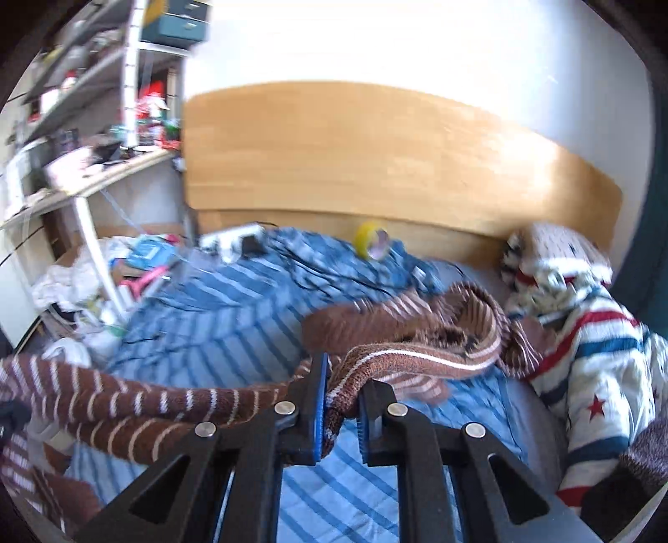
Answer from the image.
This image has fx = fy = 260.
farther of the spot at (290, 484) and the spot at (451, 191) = the spot at (451, 191)
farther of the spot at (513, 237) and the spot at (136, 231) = the spot at (136, 231)
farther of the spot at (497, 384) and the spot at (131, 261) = the spot at (131, 261)
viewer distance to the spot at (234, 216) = 662 mm
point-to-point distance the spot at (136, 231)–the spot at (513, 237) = 1308 mm
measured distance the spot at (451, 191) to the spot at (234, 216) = 581 mm
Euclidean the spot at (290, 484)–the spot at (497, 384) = 394 mm
